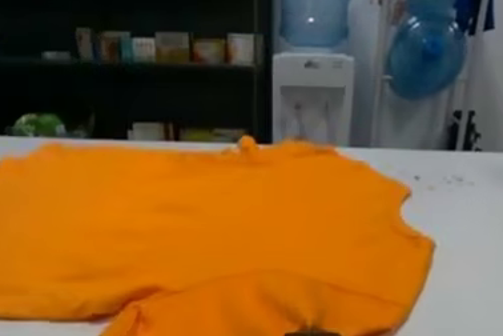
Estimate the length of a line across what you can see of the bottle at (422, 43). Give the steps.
Actual span: about 25.0 cm
Opposite edges: (391, 43), (465, 43)
Span in pixels = 465 - 391 = 74 px
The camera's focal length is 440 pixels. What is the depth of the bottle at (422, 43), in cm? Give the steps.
Depth = focal length * actual span / span in pixels = 440 * 25.0 / 74 = 148.6 cm
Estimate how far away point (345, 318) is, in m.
0.290
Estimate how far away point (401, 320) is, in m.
0.298
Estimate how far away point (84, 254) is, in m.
0.370
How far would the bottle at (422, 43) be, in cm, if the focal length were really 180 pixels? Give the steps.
Depth = focal length * actual span / span in pixels = 180 * 25.0 / 74 = 60.8 cm
